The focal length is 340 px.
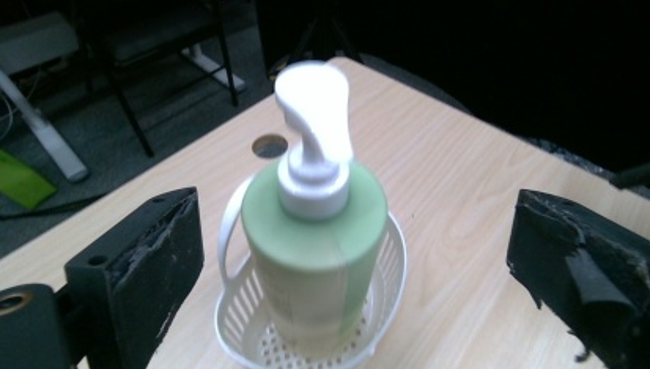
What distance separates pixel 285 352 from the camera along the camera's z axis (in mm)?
287

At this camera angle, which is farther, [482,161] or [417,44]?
[417,44]

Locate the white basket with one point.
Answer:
(389,292)

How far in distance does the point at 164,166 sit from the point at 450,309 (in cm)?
38.2

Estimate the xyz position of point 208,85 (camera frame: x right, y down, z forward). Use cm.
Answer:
(-55.1, -46.6, 161.0)

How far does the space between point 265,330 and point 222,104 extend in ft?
4.531

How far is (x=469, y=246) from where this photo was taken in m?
0.378

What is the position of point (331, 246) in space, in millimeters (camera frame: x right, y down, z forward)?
(3, 29, 159)

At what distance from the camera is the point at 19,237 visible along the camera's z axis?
1.085 metres

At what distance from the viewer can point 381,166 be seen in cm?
45.1

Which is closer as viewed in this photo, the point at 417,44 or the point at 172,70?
the point at 417,44

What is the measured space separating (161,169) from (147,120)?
1.167m

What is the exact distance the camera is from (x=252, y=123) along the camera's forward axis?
0.504 meters

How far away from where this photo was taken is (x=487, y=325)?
0.323 meters

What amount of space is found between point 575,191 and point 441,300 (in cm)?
24.7

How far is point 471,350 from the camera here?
0.309m

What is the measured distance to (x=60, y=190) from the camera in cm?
120.8

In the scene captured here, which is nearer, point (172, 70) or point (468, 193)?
point (468, 193)

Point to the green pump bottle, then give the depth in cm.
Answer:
(315, 232), 16.2 cm
